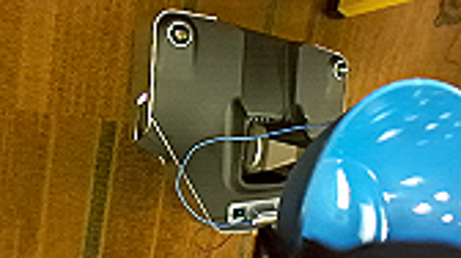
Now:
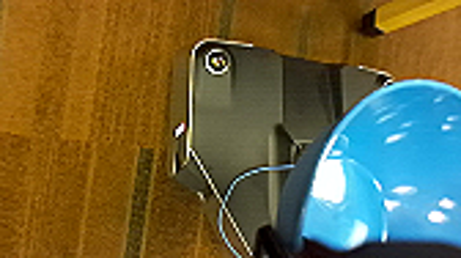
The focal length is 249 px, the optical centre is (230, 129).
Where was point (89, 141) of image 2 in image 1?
[47, 112]
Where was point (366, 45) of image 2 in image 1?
[329, 26]
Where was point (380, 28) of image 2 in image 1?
[341, 12]
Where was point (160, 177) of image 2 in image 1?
[123, 149]
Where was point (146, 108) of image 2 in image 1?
[108, 80]
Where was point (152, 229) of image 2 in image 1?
[116, 196]
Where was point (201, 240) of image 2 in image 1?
[163, 204]
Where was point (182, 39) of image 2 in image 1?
[145, 9]
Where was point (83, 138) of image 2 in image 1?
[41, 109]
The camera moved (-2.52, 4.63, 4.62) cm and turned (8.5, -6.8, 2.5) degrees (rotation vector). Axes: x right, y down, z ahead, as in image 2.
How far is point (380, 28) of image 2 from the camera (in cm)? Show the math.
Same point in image 1: (341, 12)
Lens distortion: small
With the camera's turn undone = (341, 12) rotated by (-8.5, 6.8, -2.5) degrees = (366, 44)
Parallax in y = 44 - 28 = 16 px
Pixels from centre = 44 - 129 = -85 px
Depth = (focal length * move down - pixels from centre * move ahead) / parallax = (249 * 4.63 - (-85) * 4.62) / 16 = (1152.87 - (-392.7)) / 16 = 1545.57 / 16 = 96.6 cm
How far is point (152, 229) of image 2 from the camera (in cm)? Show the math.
Same point in image 1: (116, 196)
Lens distortion: small
With the camera's turn undone = (116, 196) rotated by (-8.5, 6.8, -2.5) degrees = (149, 238)
Parallax in y = 238 - 229 = 9 px, too small to triangulate
Depth by eye: about 76.2 cm
